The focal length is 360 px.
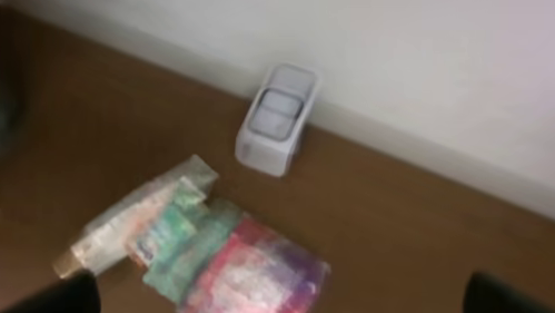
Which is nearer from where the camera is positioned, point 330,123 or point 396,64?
point 396,64

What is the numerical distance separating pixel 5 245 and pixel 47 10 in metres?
0.588

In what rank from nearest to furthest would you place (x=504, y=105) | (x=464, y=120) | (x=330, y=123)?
(x=504, y=105)
(x=464, y=120)
(x=330, y=123)

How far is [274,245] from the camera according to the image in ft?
1.624

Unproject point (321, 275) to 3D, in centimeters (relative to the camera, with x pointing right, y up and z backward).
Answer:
(6.2, -16.4, -49.8)

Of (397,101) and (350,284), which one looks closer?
(350,284)

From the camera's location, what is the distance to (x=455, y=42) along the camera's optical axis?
0.455 metres

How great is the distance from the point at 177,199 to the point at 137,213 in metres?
0.057

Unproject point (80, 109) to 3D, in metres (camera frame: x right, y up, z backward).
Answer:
(-0.376, 0.089, -0.684)

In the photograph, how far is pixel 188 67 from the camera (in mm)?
738

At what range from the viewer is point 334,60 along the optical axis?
22.07 inches

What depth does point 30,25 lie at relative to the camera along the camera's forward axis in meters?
0.846

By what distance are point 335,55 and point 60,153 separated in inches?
19.34

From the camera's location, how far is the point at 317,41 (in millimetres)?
552

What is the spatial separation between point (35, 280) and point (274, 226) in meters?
0.337

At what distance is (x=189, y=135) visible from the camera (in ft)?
2.151

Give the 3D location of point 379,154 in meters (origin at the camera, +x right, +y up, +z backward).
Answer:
(0.183, 0.004, -0.644)

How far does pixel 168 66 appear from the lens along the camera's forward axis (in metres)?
0.767

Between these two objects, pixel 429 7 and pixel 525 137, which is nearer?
pixel 429 7

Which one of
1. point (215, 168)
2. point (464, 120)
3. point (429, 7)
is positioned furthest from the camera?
point (215, 168)

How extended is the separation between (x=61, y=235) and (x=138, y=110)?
26.6 cm

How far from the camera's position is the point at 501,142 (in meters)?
0.521

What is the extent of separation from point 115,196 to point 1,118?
9.30 inches
